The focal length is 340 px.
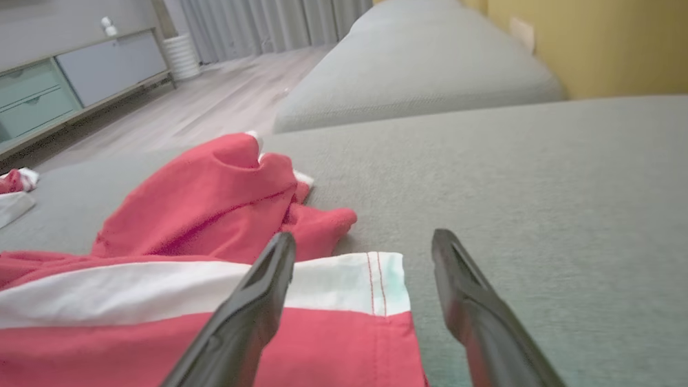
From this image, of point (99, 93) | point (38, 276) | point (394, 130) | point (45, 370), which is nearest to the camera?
point (45, 370)

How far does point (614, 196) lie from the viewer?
0.721 feet

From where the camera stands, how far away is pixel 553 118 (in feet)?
1.127

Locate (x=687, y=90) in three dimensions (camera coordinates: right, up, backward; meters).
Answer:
(0.487, 0.148, -0.449)

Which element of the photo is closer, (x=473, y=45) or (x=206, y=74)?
(x=473, y=45)

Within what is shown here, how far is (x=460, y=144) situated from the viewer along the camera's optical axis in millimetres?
320

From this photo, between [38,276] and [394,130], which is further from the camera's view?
[394,130]

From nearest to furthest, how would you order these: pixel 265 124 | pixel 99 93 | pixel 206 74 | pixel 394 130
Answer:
pixel 394 130 < pixel 265 124 < pixel 99 93 < pixel 206 74

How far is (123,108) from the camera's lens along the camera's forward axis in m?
2.768

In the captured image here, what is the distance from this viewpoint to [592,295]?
0.536ft

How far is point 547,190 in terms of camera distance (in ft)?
0.778

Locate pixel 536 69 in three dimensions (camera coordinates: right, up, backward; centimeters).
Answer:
(35.2, 22.6, -61.4)

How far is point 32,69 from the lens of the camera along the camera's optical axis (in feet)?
6.287

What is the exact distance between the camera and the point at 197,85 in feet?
10.004

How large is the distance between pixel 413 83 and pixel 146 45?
2.867 meters

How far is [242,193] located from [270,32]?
13.243 feet

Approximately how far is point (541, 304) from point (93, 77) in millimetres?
2845

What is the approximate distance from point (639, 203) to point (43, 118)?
8.582ft

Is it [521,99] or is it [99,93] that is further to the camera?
[99,93]

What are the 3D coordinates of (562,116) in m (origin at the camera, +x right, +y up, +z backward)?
(0.226, 0.080, -0.343)

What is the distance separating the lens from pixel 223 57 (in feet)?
13.149

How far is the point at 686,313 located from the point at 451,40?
0.800 m

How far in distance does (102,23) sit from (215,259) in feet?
11.462
